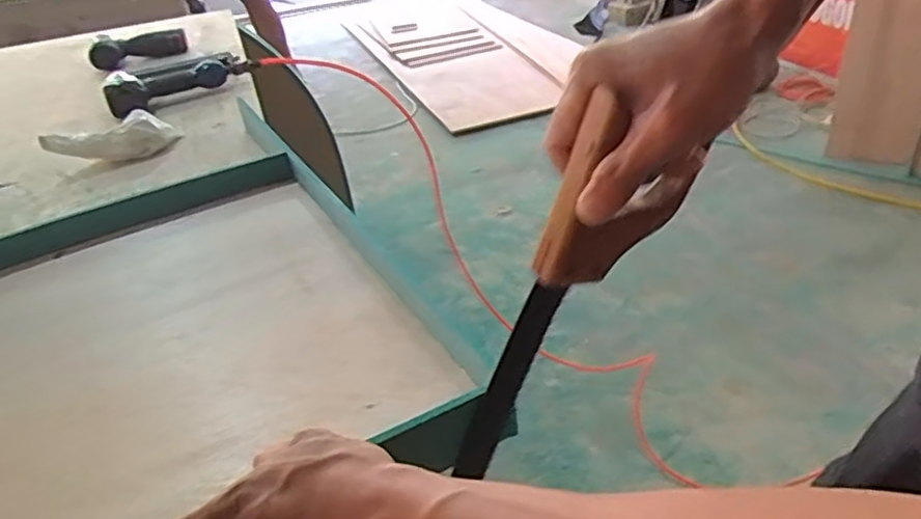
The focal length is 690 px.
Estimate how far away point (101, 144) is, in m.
0.956
